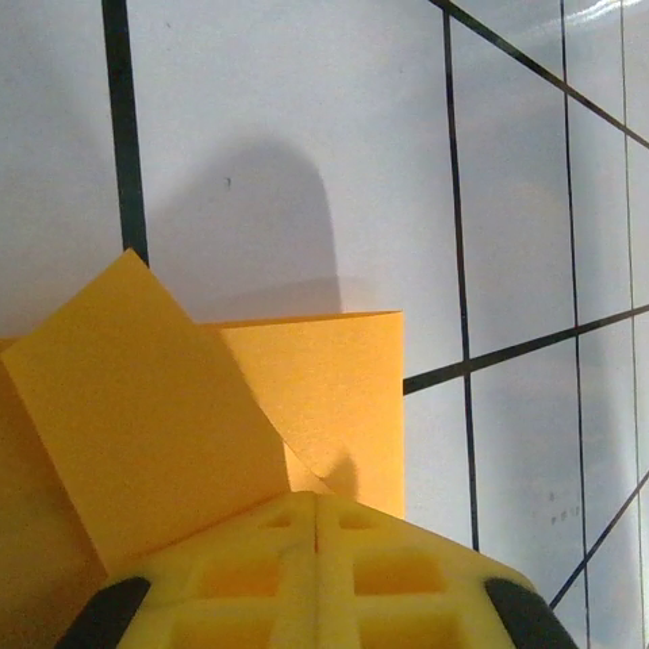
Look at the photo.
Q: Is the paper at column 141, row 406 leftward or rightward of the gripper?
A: left
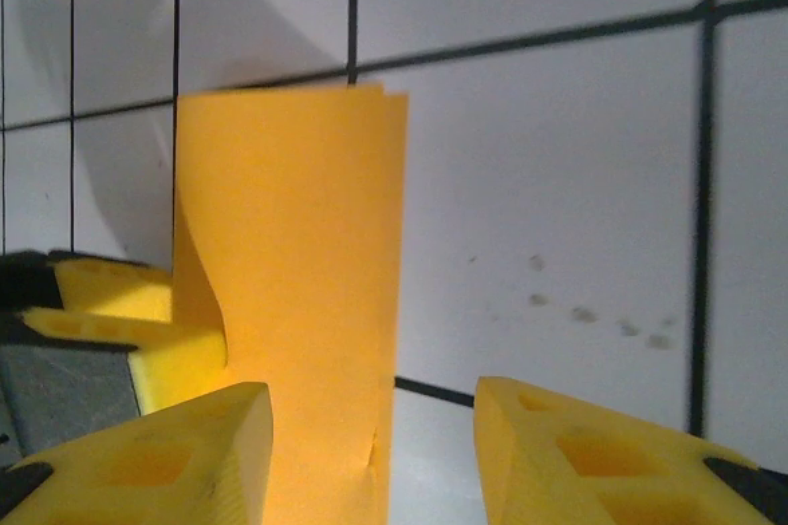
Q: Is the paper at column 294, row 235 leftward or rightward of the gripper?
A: left
